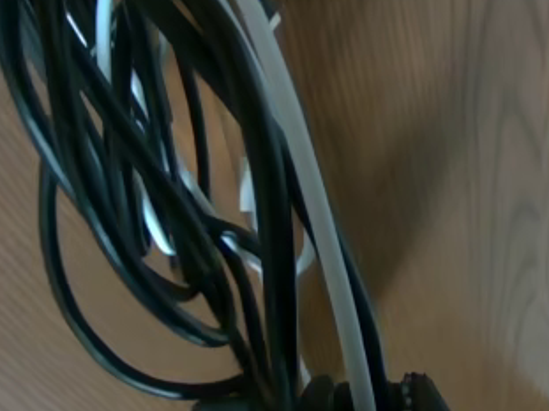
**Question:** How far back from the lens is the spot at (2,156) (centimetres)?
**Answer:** The spot at (2,156) has a depth from the camera of 27.9 centimetres.

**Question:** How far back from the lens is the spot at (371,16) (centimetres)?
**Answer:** The spot at (371,16) has a depth from the camera of 33.1 centimetres.

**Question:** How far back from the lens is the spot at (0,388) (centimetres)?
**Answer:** The spot at (0,388) has a depth from the camera of 34.5 centimetres.

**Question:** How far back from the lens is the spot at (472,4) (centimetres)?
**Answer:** The spot at (472,4) has a depth from the camera of 36.0 centimetres.

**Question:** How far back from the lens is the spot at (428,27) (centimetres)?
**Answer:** The spot at (428,27) has a depth from the camera of 35.4 centimetres.

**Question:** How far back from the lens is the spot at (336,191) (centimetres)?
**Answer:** The spot at (336,191) has a depth from the camera of 39.0 centimetres.

